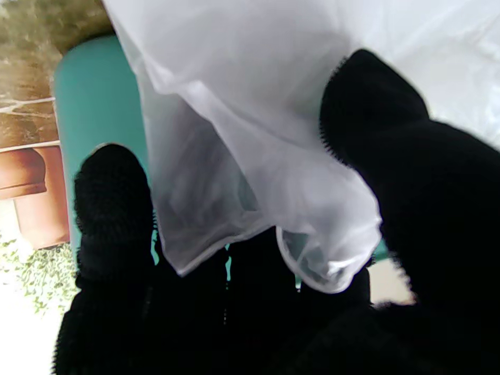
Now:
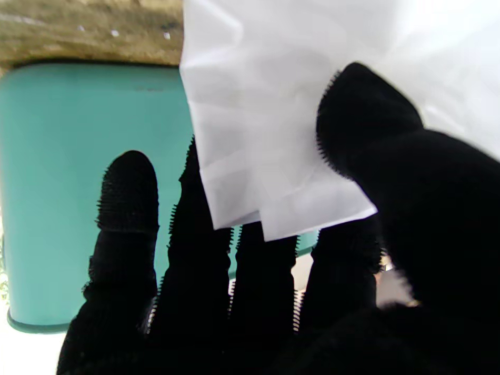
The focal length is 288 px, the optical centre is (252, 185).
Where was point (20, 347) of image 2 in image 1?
hidden
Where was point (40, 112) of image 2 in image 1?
[92, 89]
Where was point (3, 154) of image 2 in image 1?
[65, 139]
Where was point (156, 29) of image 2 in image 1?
out of view
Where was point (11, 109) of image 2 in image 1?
[68, 92]
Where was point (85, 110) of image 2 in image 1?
[133, 81]
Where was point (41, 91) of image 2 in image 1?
[91, 68]
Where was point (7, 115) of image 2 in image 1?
[65, 99]
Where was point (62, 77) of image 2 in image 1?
[109, 50]
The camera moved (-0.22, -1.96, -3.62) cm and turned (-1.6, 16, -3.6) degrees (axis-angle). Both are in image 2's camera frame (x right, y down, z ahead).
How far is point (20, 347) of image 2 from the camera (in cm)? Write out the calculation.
Same point in image 1: hidden, so can't triangulate
Estimated depth ~ 45.9 cm
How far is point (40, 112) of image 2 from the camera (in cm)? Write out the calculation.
Same point in image 1: (92, 89)
Lens distortion: small
Without the rotation = (92, 89) rotated by (1.6, -16, 3.6) degrees = (-30, 41)
Disparity in y = 41 - 112 = -71 px
Pixels from centre = 41 - 185 = -144 px
Depth = (focal length * move down - pixels from centre * move ahead) / disparity = (288 * (-1.96) - (-144) * (-3.62)) / (-71) = (-564.48 - 521.28) / (-71) = -1085.76 / (-71) = 15.3 cm
